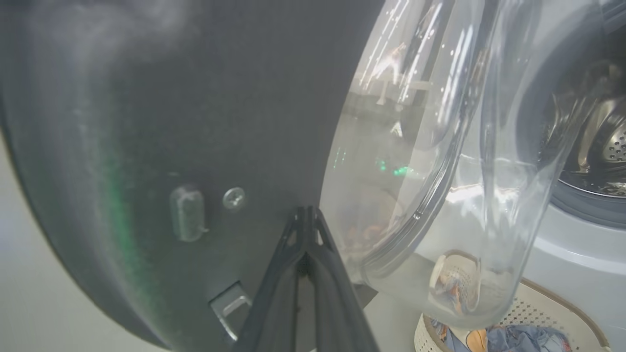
Along the viewing direction, how far away is point column 390, row 318? Measure in inches. Just the number.

19.6

Under 30 inches from the camera, point column 576, row 250? Reply YES or NO.

YES

Compute the depth of point column 583, row 215 in camera coordinates. Measure in inches. Just the number.

14.1

Say the depth of point column 567, row 252. Measure in inches. Just the number.

15.0

